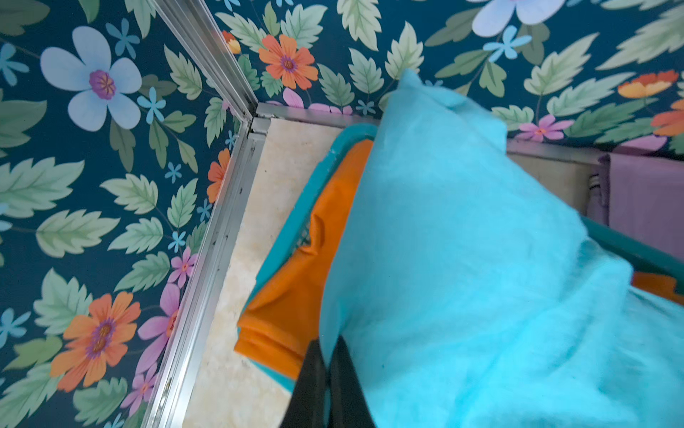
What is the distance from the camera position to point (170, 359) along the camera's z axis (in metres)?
0.384

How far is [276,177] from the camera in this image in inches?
15.51

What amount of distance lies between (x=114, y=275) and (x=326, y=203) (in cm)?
27.4

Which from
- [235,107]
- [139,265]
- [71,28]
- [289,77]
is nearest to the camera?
[71,28]

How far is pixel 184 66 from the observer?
0.326 metres

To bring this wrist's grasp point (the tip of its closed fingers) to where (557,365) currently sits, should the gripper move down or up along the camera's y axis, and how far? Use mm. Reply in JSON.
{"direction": "down", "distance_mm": 25}

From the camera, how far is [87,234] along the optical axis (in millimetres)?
257

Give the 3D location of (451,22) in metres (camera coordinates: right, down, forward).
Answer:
(0.122, -0.185, 0.245)

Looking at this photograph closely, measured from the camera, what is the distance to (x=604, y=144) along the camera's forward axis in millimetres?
338

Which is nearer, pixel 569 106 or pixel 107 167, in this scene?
pixel 107 167

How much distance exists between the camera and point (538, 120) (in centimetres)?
32.9

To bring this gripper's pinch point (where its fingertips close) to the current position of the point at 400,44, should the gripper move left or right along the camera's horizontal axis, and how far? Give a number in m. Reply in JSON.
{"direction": "right", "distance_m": 0.079}

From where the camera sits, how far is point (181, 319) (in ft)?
1.294

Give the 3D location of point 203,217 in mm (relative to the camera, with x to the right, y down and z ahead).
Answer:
(-228, 4, 420)

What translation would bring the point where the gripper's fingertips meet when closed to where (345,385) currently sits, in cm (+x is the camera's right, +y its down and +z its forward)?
(0.3, -0.4, -2.6)

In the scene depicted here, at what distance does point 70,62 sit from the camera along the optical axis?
0.708 feet

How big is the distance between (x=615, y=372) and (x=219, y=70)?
1.627ft

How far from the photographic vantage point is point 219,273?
1.290 feet

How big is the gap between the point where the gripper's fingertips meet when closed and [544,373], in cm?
12.1

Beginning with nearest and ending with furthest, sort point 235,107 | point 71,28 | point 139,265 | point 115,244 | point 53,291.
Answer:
point 71,28 < point 53,291 < point 115,244 < point 139,265 < point 235,107

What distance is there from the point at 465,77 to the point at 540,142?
0.173 metres

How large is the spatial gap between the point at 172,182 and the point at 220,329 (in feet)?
0.694

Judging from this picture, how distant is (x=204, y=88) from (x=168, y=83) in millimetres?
62

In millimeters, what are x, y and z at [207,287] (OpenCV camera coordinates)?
(-207, 112, 395)

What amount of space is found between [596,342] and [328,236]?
212 millimetres

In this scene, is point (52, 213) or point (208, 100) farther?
point (208, 100)

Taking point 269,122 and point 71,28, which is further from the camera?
point 269,122
